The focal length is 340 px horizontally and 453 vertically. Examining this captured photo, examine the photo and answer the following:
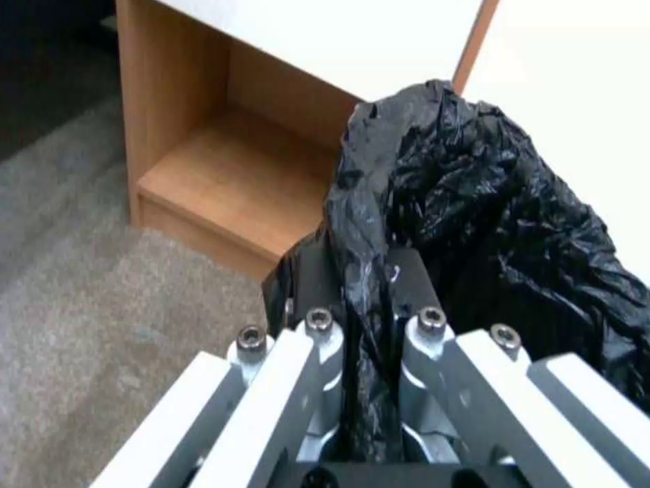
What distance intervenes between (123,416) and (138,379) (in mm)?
36

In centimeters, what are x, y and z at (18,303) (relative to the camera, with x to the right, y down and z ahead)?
(-38.3, 5.5, 41.4)

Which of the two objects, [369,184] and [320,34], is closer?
[369,184]

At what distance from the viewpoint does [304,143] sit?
0.705m

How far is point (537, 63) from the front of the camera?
341 mm

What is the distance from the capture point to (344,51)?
34.5cm

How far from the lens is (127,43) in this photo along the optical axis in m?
0.398

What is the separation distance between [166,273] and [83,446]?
0.655 feet

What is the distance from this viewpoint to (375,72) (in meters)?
0.347

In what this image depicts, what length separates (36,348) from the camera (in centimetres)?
39.1

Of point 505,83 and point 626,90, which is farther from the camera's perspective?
point 626,90

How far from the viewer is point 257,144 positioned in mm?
653

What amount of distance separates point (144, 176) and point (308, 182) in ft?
0.890

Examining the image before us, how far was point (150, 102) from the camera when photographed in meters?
0.469

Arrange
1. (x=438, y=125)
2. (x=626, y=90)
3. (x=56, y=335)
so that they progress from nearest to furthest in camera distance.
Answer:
(x=438, y=125), (x=56, y=335), (x=626, y=90)

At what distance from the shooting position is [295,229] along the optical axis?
53.9cm

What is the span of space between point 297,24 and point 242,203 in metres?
0.252

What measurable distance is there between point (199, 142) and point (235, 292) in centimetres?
22.5

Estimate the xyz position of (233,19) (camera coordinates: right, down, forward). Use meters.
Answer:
(-0.098, -0.180, 0.356)

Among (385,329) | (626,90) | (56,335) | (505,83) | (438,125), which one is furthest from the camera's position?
(626,90)

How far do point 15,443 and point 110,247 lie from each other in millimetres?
222

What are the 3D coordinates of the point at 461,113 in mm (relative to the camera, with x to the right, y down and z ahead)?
(58, -42, 145)
